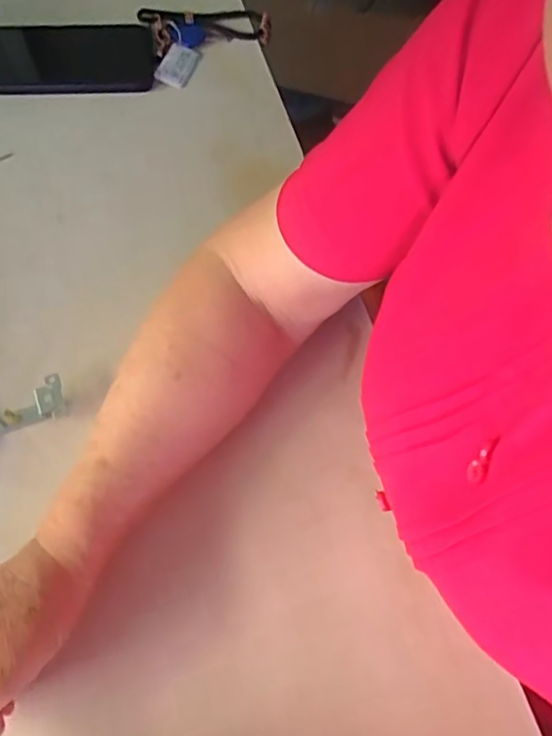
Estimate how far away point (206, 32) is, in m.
0.53
